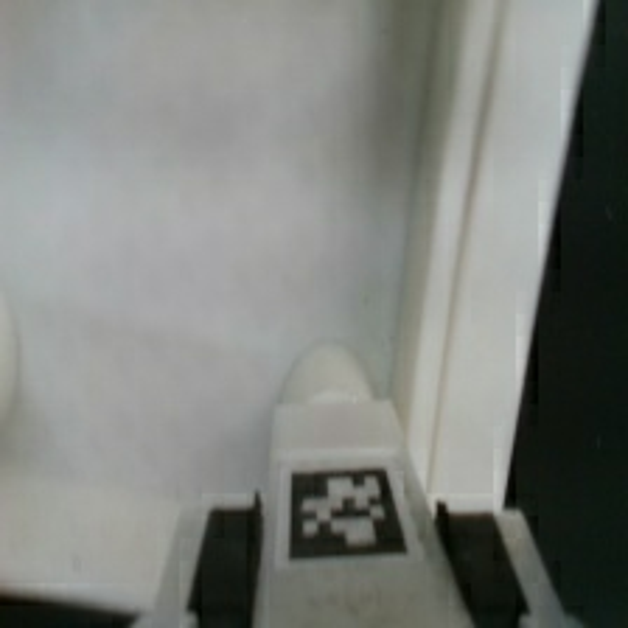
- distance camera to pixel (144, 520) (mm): 141
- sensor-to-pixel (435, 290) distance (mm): 115
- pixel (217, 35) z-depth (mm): 129
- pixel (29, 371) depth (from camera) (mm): 140
